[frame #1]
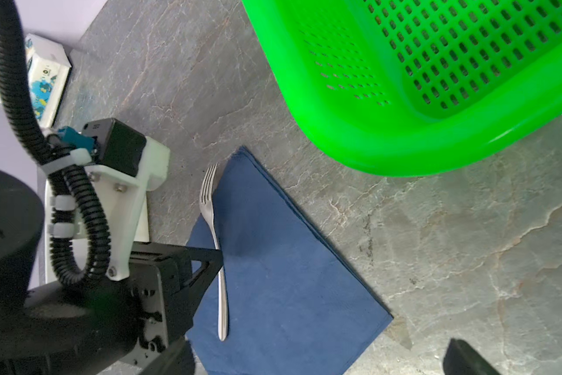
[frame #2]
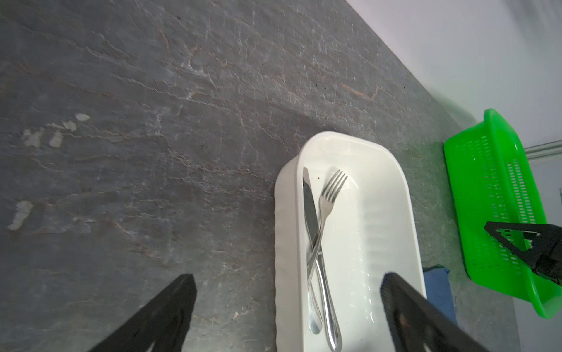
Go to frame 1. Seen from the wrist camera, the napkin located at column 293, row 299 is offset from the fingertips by 0.019 m left.
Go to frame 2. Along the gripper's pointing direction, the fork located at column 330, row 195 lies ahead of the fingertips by 0.156 m.
